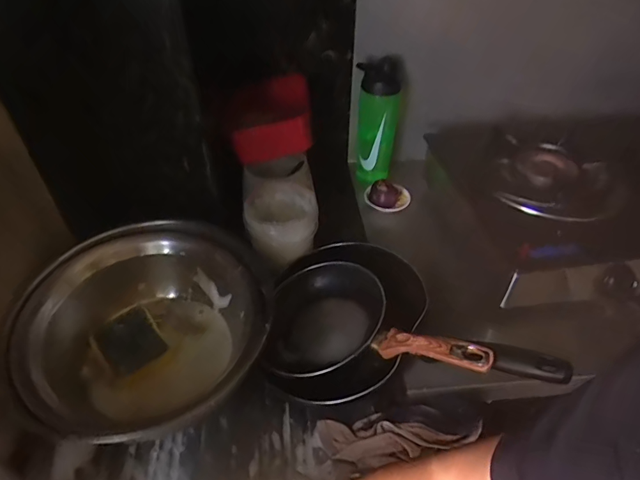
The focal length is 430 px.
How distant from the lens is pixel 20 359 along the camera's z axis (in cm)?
49.4

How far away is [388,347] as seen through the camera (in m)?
0.53

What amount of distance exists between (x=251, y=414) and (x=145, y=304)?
238 millimetres

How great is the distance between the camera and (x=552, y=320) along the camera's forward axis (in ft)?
2.07

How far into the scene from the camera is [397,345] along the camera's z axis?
520 mm

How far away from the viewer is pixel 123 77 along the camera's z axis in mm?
565

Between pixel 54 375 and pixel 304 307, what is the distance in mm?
373

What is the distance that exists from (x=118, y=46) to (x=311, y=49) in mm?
416

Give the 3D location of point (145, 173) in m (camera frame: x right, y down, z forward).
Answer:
(-0.270, -0.103, 0.671)

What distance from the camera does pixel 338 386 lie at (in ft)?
2.01

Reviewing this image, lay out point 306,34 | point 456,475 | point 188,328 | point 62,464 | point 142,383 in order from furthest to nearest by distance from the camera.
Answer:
1. point 306,34
2. point 188,328
3. point 142,383
4. point 62,464
5. point 456,475

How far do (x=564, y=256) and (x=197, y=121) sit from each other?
539mm

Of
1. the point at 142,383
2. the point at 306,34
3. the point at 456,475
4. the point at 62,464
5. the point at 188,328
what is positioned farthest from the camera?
the point at 306,34

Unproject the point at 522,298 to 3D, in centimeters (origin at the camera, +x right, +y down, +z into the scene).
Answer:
(28.8, 8.3, 61.2)

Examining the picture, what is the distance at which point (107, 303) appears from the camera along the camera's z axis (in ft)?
3.09

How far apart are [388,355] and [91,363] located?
1.324 ft

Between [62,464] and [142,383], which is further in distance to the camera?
[142,383]

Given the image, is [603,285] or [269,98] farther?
[269,98]

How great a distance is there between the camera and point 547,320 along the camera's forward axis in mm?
632

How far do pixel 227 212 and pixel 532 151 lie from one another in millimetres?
546

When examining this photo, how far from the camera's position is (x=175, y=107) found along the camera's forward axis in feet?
1.94

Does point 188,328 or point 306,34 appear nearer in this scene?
point 188,328

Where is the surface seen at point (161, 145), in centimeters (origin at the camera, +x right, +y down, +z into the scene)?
(-23.2, -13.9, 63.3)
